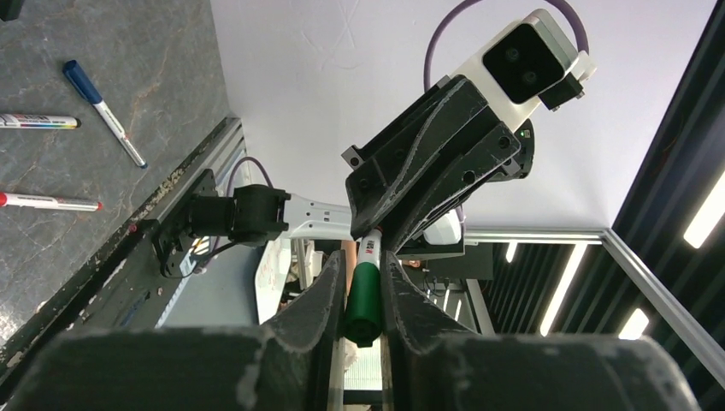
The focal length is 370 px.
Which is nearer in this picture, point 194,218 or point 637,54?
point 194,218

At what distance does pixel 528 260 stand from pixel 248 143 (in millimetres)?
3485

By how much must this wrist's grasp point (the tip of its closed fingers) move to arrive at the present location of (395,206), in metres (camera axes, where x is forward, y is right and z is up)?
(0.043, 0.016, 0.018)

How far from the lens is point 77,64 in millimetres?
332

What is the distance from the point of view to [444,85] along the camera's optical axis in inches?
9.37

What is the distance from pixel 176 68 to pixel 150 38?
67mm

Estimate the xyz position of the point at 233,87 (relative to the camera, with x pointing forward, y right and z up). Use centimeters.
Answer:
(75.5, -27.6, 24.4)

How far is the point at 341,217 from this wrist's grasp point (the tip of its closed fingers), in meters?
0.433

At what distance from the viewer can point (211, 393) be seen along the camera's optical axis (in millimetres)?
31

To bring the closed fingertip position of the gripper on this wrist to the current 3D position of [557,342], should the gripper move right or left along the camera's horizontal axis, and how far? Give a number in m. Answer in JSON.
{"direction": "right", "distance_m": 0.019}

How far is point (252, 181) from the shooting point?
887mm

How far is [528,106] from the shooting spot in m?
0.251

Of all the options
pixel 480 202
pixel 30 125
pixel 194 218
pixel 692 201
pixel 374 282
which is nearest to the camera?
pixel 374 282

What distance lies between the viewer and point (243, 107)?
78.0 cm

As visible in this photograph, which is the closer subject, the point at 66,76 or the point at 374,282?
the point at 374,282

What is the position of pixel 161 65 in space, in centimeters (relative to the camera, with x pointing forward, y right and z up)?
(49.0, -27.7, 18.9)

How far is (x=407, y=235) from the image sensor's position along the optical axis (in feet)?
0.623

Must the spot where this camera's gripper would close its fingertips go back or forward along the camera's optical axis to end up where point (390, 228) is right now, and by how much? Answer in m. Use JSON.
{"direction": "forward", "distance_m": 0.034}

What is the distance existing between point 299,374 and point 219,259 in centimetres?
70.9

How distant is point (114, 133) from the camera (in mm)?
393

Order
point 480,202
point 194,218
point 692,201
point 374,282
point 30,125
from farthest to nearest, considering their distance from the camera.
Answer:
point 692,201 → point 480,202 → point 194,218 → point 30,125 → point 374,282

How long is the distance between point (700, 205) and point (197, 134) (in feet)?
8.678

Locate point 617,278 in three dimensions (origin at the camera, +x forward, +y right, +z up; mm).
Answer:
(2801, 1900, -545)

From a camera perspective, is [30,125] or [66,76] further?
[66,76]

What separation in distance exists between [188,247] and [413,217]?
47.5cm

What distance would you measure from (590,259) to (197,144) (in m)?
3.301

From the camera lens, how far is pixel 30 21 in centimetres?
29.8
